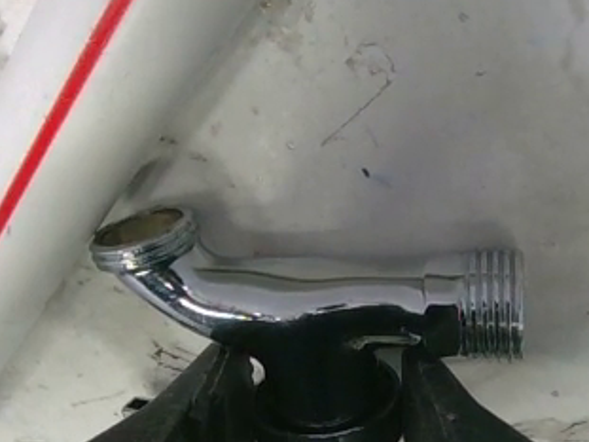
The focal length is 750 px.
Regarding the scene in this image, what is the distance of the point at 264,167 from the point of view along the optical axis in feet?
0.45

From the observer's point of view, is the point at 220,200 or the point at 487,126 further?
the point at 220,200

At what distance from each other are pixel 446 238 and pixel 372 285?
1.8cm

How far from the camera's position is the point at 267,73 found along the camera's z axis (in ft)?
0.41

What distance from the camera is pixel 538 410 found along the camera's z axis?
14.9cm

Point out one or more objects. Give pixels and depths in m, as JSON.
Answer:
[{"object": "low white pipe", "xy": [67, 128], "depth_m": 0.111}, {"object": "grey metal faucet", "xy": [313, 289], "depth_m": 0.127}]

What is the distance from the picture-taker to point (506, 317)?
0.387 feet

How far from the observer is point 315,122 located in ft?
0.42

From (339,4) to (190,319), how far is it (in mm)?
59

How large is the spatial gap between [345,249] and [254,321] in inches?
0.93

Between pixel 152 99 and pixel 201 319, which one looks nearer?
pixel 152 99

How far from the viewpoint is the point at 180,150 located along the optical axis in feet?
0.46

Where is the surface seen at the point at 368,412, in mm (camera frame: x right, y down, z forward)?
(13, 35, 133)

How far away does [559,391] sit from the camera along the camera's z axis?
145 mm

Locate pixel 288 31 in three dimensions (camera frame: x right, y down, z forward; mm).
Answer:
(-1, -30, 120)

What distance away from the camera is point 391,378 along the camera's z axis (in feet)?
0.45

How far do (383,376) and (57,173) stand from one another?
6.6 cm

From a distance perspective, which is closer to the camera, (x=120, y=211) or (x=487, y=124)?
(x=487, y=124)
